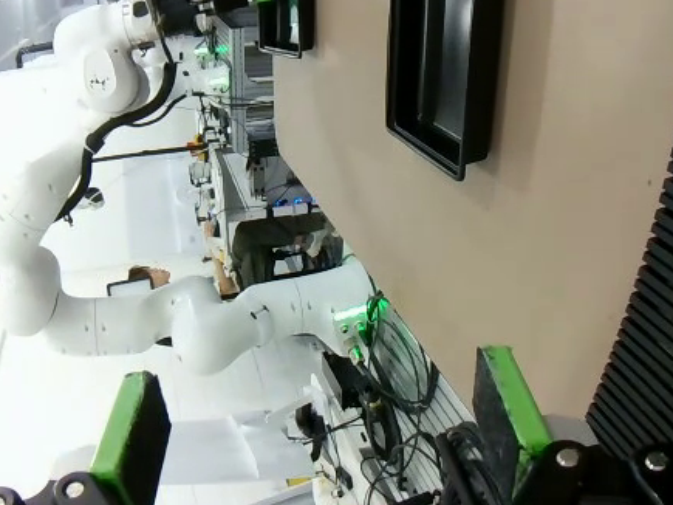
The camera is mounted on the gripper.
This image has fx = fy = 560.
Tell me if the spot at pixel <259, 388> is nearer to the camera than 2 meters. Answer in JSON.
Answer:
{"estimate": false}
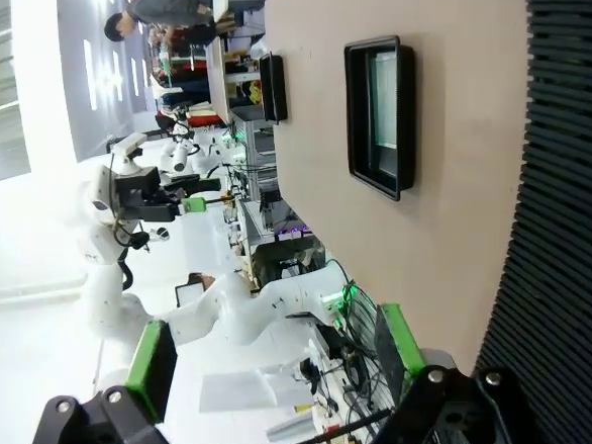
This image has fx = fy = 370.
Tell me if the spot at pixel <204, 352> is nearer to the camera than 7.6 meters. Answer in JSON.
Answer:
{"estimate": true}
